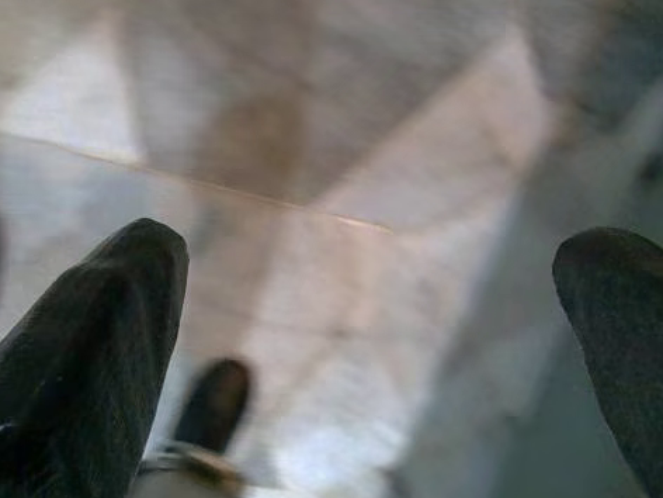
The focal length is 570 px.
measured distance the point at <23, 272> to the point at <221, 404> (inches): 10
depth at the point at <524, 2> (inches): 28
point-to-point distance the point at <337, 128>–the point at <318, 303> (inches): 8
